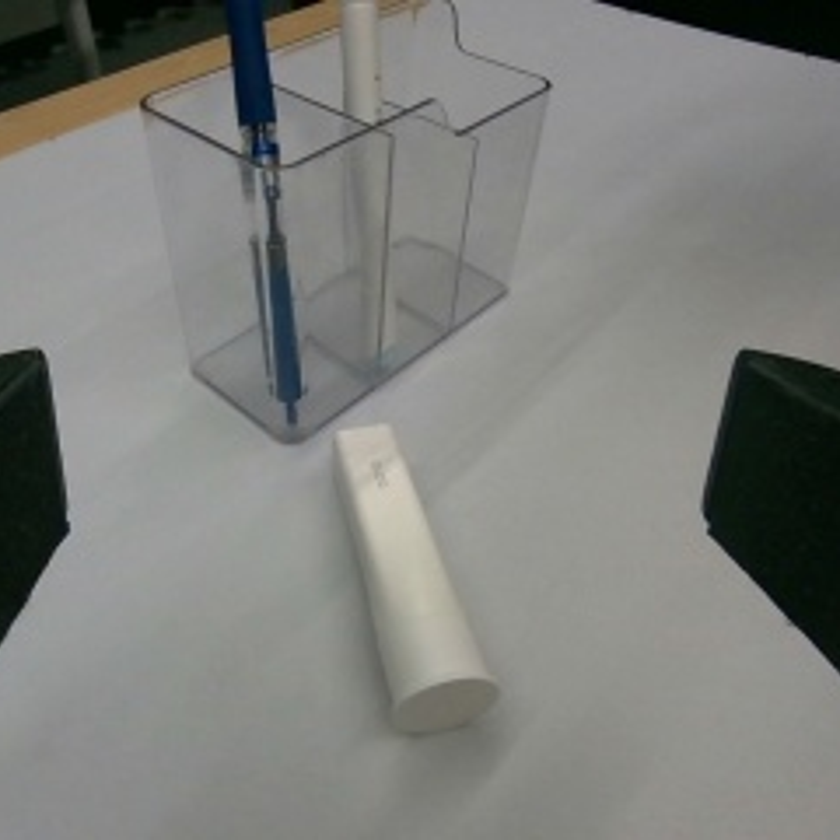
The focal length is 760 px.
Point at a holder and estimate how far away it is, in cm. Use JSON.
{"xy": [400, 190], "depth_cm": 22.3}
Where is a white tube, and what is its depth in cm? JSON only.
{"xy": [442, 687], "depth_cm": 17.5}
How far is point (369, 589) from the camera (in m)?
0.20
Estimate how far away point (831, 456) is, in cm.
7.0
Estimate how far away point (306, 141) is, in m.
0.23
